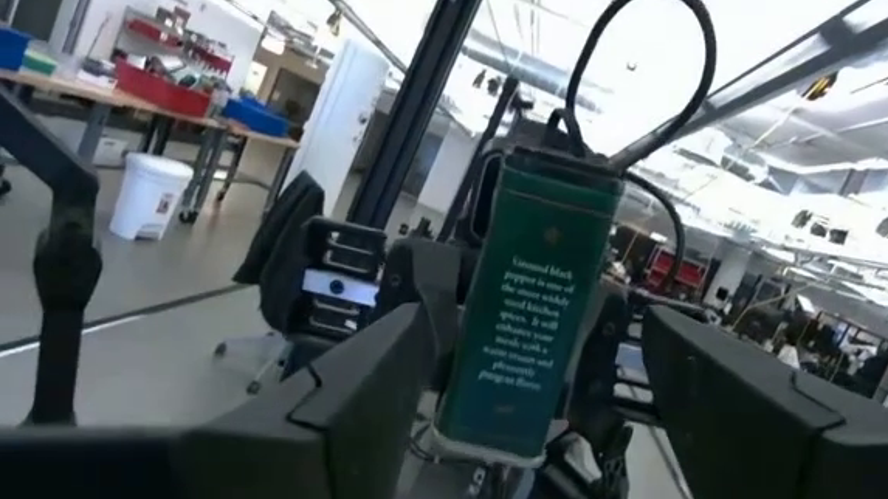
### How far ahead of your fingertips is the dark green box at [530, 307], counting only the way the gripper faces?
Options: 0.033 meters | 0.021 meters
0.021 meters

